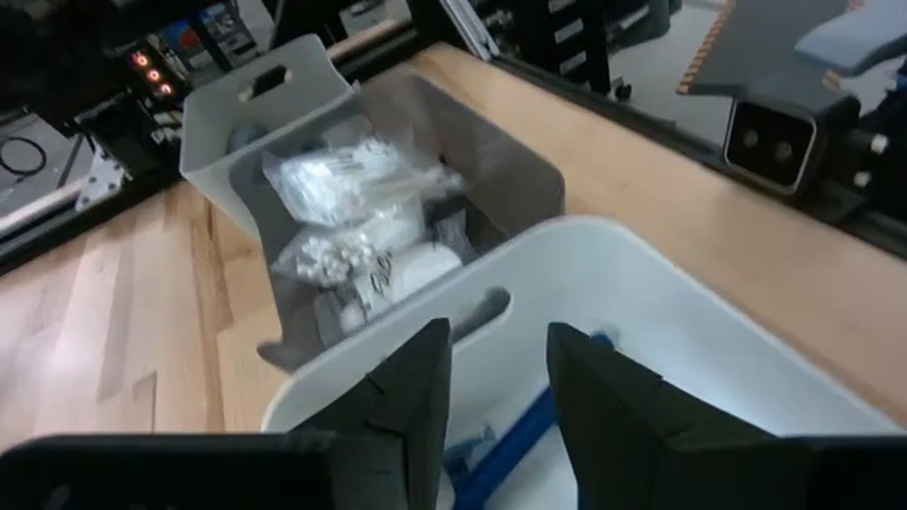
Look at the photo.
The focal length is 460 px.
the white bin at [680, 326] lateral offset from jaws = right 5.4 cm
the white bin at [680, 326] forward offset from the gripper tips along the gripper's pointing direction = 2.0 cm
